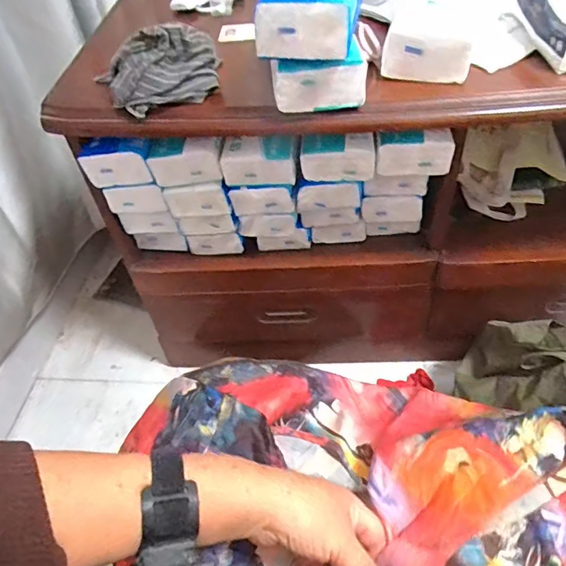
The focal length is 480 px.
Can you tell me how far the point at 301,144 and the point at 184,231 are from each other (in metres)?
0.253

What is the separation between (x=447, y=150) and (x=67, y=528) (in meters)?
0.533

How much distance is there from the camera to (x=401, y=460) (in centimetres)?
39.1

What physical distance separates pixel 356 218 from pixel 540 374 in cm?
32.5

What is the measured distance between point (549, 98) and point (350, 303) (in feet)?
1.614

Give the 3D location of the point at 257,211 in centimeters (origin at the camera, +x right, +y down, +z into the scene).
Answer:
(-3.6, -10.0, 68.0)

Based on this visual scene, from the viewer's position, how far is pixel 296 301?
0.880 meters

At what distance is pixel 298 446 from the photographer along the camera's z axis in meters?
0.447

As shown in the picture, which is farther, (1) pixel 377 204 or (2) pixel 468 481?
(1) pixel 377 204

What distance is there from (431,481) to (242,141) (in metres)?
0.432

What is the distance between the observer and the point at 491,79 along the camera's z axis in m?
0.529

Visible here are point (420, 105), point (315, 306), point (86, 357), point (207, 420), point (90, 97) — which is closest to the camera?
point (207, 420)

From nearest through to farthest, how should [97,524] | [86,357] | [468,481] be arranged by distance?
1. [97,524]
2. [468,481]
3. [86,357]

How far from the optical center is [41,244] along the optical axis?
35.58 inches

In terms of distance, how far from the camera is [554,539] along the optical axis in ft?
1.043

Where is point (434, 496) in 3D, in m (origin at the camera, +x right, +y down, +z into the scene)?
(0.118, 0.167, 0.379)

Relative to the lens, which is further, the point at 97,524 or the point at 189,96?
the point at 189,96

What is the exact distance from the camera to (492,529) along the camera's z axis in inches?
13.29

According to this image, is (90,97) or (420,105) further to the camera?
(90,97)

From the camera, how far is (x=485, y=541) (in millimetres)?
335

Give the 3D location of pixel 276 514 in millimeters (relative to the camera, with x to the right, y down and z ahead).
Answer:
(-4, 155, 324)

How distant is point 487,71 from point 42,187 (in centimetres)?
77.2

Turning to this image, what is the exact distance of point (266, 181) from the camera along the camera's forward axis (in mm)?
626
